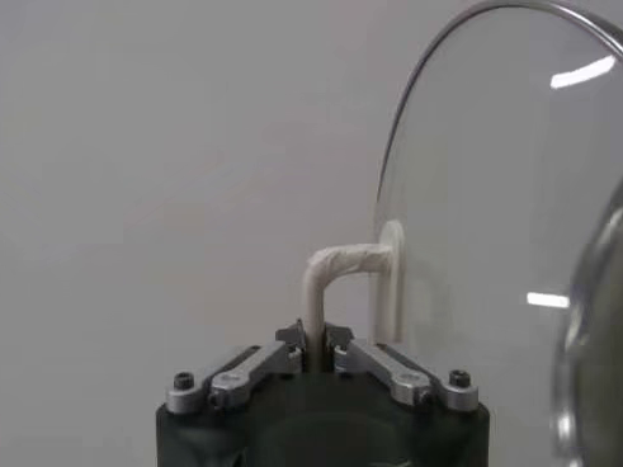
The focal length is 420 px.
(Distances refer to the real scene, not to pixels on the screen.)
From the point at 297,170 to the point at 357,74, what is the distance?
0.137 meters

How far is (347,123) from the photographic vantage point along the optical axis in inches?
20.10

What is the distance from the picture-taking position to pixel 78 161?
1.767 ft

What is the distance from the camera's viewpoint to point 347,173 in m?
0.510

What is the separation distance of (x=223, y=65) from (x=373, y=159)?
22.4cm

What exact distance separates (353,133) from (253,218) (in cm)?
16.0

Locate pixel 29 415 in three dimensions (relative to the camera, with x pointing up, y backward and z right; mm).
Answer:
(-247, -540, -383)

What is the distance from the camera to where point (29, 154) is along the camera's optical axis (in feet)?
1.788

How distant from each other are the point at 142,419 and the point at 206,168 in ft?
1.101

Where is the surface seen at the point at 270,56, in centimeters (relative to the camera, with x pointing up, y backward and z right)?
(22.1, -52.0, -5.2)

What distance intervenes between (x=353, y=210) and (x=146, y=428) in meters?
0.386

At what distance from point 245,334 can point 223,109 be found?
28.4cm

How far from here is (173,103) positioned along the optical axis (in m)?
0.530

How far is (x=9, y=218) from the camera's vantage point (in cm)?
54.7

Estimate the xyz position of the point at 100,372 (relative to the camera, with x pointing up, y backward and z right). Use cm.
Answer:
(-18.3, -53.2, -27.8)

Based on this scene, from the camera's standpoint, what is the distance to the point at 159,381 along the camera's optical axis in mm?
526

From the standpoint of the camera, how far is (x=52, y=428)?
1.759ft

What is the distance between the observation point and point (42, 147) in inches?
21.39
